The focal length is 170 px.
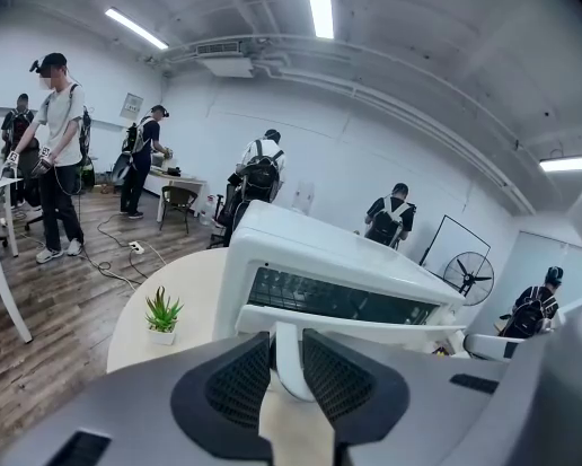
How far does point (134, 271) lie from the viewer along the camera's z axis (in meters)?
1.199

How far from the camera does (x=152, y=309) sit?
0.208 m

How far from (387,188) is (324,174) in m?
1.037

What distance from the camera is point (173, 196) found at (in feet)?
6.986

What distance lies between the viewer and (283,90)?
255.1 cm

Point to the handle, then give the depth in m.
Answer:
(289,360), 0.093 m

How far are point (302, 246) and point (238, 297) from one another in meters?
0.076

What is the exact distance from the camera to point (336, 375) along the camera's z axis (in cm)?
6.9

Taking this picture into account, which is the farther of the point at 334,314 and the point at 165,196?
the point at 165,196

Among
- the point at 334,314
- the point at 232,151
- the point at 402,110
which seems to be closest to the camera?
the point at 334,314

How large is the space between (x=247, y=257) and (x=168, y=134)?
172.32 inches

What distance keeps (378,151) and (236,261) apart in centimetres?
304.1

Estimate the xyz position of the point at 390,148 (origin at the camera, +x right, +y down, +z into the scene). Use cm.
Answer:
(159.7, -138.7, 240.7)

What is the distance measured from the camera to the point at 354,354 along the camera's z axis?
69 mm

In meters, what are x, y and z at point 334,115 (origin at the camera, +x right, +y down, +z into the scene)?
(0.711, -1.936, 2.494)

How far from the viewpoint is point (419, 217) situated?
2.409 meters

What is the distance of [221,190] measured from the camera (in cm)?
291.7

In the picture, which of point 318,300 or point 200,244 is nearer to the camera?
point 318,300
